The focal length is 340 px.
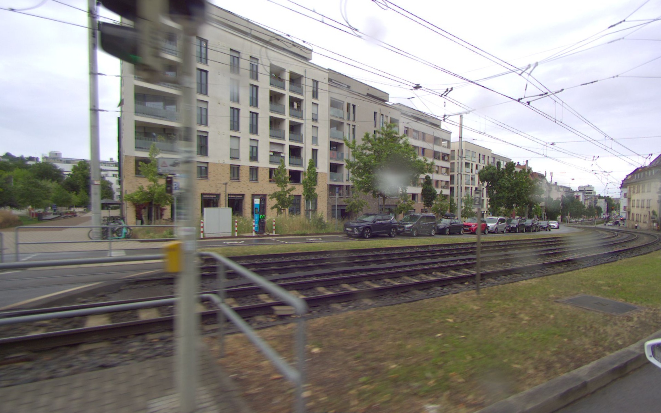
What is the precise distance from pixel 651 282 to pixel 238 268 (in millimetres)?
9777

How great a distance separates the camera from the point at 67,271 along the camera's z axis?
7.90m

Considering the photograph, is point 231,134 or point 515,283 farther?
point 231,134

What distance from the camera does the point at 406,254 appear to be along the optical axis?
454 inches

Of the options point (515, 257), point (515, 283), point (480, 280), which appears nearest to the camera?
point (515, 283)

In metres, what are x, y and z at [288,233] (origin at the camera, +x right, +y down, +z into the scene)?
(-2.83, 1.53, 21.65)

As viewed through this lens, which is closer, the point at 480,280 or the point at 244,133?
the point at 480,280

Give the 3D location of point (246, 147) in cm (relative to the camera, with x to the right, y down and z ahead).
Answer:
(-941, -646, 3685)

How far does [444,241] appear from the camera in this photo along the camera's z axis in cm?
1672

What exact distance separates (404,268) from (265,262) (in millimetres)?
4064

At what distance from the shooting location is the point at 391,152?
84.7ft

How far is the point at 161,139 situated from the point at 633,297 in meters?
33.2

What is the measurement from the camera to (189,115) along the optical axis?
234 cm

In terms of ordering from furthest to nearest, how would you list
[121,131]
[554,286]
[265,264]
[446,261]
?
1. [121,131]
2. [446,261]
3. [265,264]
4. [554,286]

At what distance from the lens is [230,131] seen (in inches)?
1391

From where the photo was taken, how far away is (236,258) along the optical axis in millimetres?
10516

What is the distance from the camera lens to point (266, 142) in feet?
128

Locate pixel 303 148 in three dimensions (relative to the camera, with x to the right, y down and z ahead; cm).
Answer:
(-376, -733, 4309)

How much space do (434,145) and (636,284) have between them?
66.7 meters

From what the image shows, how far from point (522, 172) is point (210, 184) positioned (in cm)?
4706

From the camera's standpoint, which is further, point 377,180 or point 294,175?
point 294,175

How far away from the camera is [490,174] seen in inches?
1704

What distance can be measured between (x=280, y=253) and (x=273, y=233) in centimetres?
971
